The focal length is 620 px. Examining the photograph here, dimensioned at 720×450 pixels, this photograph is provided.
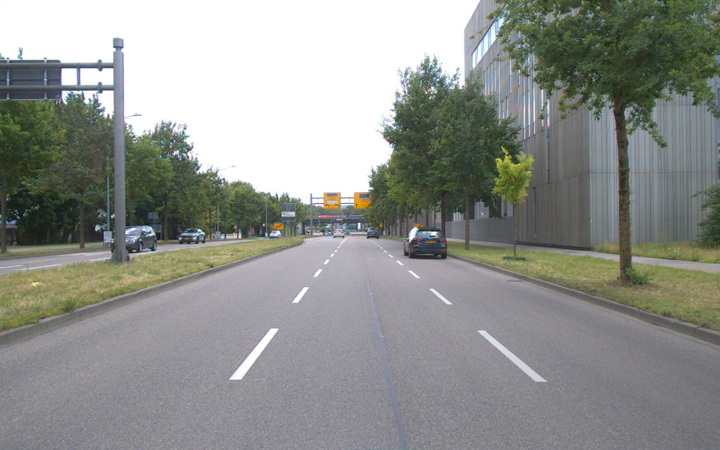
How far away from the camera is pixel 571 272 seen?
1850 centimetres

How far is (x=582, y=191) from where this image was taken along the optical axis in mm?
35380

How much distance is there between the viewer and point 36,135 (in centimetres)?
3439

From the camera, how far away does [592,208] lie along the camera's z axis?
3384 centimetres

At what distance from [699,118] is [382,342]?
1296 inches

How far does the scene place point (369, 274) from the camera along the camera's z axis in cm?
1876

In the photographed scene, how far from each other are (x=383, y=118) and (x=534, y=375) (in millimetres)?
38585

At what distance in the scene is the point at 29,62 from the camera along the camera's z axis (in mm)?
19568

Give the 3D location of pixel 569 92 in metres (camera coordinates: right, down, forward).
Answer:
(5.20, -3.14, 15.27)

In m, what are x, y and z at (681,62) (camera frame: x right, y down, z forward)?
(6.75, -3.25, 12.84)

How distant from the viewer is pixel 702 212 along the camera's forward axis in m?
34.2

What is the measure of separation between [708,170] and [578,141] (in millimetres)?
7153

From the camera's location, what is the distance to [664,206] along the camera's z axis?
34.2 meters

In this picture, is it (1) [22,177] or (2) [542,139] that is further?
(2) [542,139]

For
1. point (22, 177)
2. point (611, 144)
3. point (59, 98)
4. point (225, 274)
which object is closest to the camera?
point (225, 274)

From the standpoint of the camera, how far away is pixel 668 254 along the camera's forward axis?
25410 millimetres

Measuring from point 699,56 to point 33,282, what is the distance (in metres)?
14.2

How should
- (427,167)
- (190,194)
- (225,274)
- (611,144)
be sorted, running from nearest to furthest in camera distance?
1. (225,274)
2. (611,144)
3. (427,167)
4. (190,194)

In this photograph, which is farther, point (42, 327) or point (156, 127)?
point (156, 127)

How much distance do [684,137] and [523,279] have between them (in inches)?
879

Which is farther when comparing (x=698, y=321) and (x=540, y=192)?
(x=540, y=192)

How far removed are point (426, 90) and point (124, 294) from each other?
121ft

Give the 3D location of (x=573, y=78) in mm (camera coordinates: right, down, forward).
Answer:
(5261, -3426, 15093)
